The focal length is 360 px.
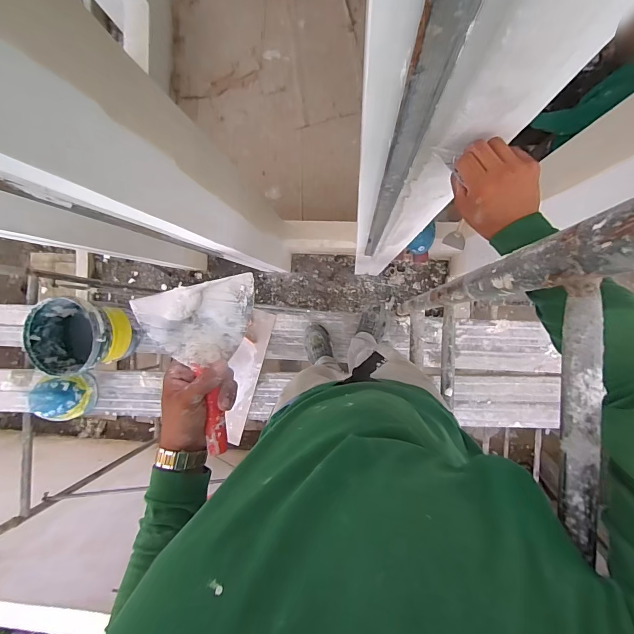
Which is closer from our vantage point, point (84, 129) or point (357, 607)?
point (357, 607)

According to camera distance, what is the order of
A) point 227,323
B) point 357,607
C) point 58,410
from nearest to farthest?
point 357,607, point 227,323, point 58,410

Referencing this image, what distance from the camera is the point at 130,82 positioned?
2.932 feet

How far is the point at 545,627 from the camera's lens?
0.172m

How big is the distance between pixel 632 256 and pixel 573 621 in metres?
0.190

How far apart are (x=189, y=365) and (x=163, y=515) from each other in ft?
0.561

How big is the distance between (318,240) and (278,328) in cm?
133.9

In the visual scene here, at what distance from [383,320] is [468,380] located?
1.400 feet

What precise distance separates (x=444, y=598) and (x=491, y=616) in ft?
0.073

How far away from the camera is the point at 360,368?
0.556 m

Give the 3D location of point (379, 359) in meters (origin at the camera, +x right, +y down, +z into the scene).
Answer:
(0.092, 0.063, 0.528)

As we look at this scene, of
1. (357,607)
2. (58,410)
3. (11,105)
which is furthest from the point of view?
(58,410)

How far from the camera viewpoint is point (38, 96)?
2.187 feet

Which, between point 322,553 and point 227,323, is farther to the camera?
point 227,323

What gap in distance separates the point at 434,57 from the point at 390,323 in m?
1.210

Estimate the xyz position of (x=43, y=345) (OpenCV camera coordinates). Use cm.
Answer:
(-112.3, 11.8, 146.7)

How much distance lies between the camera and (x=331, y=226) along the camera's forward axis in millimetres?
2692

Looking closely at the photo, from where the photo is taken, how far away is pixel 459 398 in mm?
1467

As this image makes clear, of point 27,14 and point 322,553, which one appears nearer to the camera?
point 322,553

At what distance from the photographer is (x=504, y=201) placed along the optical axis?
41.1 centimetres

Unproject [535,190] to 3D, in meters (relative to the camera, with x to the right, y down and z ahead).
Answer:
(0.257, -0.149, 0.420)

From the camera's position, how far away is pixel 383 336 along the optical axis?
1.464 meters

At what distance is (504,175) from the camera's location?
1.318 feet
